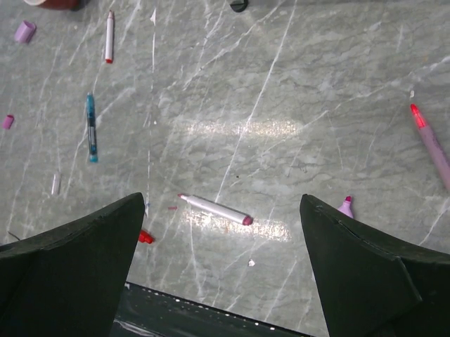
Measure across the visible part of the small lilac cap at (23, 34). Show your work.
Actual span ≈ 4.4 cm
Edge pixels: (19, 42), (30, 22)
Apparent span = √((30 - 19)² + (42 - 22)²) = 23 px
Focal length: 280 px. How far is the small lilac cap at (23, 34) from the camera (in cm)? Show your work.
Depth = focal length × actual span / apparent span = 280 × 4.4 / 23 = 53.6 cm
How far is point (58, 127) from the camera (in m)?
0.51
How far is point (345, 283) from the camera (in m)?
0.09
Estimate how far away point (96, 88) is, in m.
0.47
